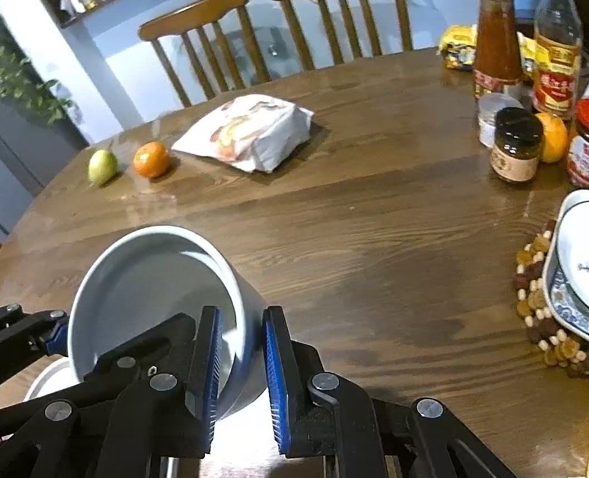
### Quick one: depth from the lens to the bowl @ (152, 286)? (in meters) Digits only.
0.143

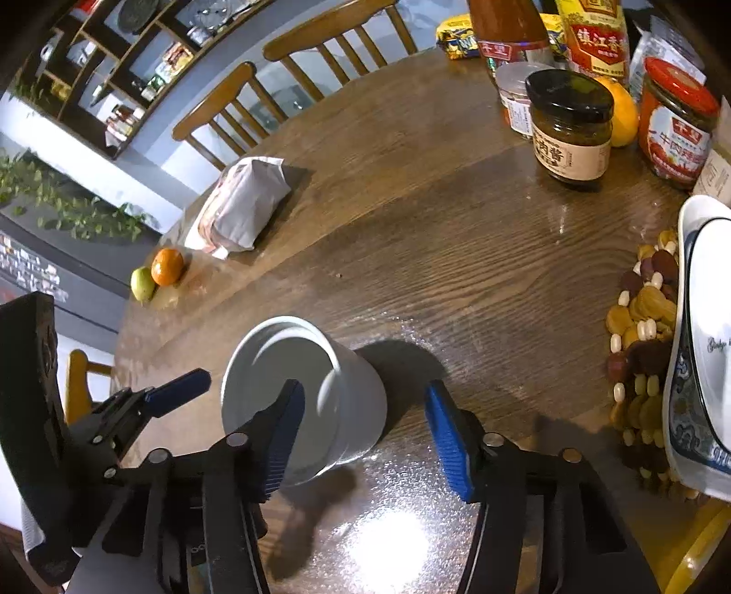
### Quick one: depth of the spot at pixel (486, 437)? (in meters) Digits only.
0.078

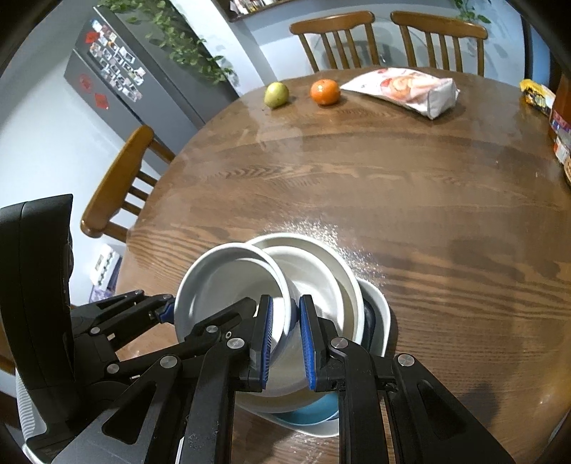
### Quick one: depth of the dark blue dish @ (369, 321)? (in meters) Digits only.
0.171

